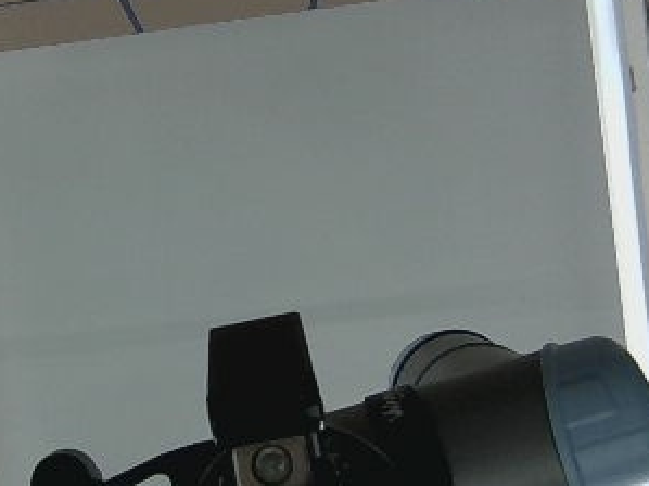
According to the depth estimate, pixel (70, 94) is 8.1 ft from the camera.
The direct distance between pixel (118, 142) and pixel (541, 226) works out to 3.4 ft.
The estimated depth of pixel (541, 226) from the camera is 8.3 ft.
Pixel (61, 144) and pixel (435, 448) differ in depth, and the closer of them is pixel (435, 448).
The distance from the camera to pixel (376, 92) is 8.2 ft.
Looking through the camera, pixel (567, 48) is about 8.3 ft away.
